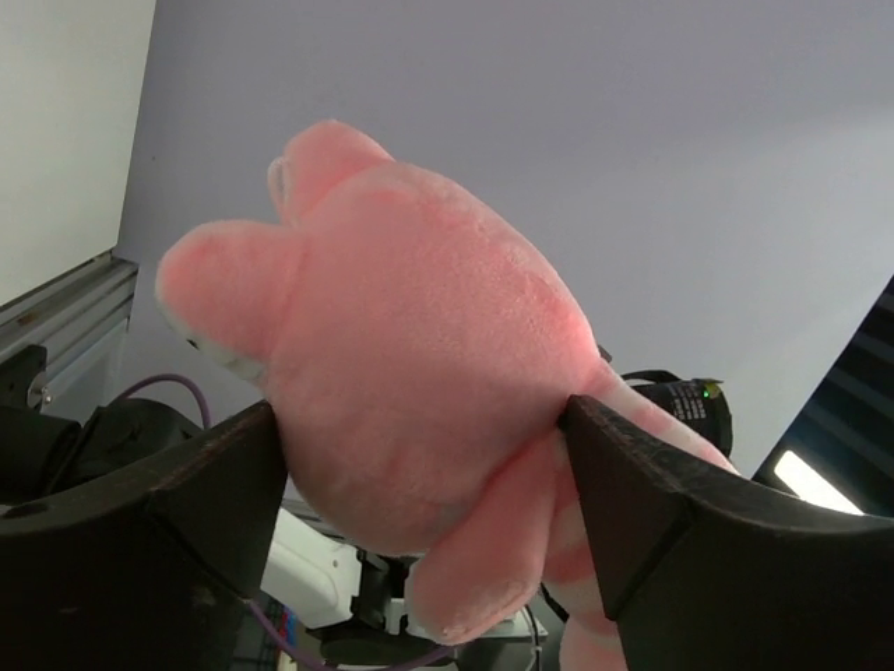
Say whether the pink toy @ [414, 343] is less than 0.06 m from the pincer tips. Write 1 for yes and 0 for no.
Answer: 1
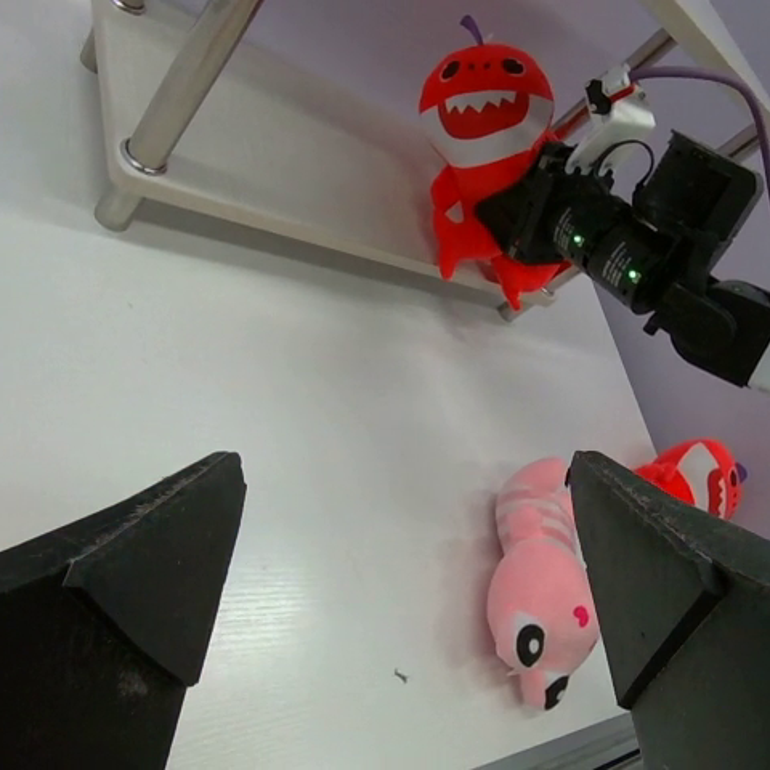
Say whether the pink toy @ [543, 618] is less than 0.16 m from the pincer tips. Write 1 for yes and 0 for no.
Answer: 0
